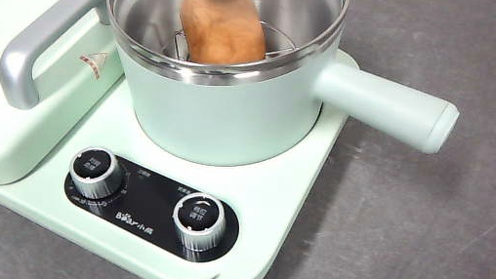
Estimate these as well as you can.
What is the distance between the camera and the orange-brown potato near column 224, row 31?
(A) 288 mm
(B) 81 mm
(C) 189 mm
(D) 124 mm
(A) 288 mm
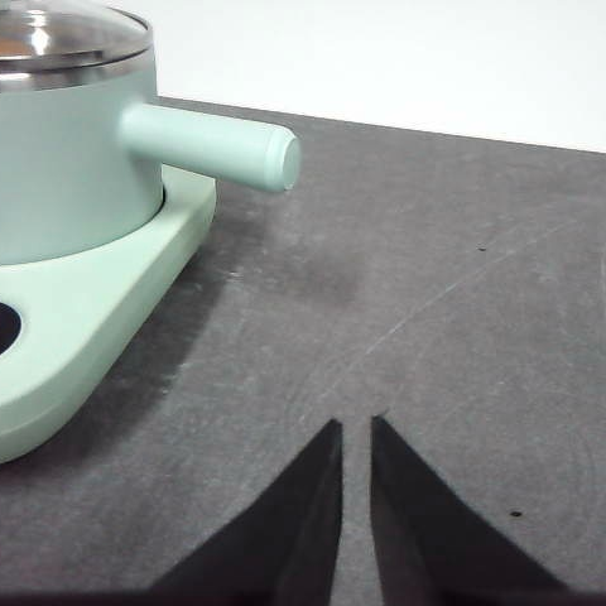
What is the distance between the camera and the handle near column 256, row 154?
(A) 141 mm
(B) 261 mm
(B) 261 mm
